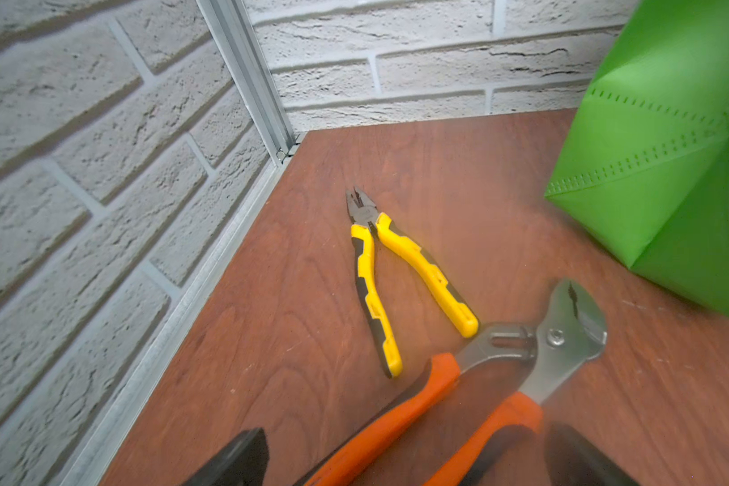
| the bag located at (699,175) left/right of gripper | Right |
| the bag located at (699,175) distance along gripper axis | 0.094 m |
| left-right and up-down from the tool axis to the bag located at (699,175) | 0.149 m to the right, 0.058 m up |
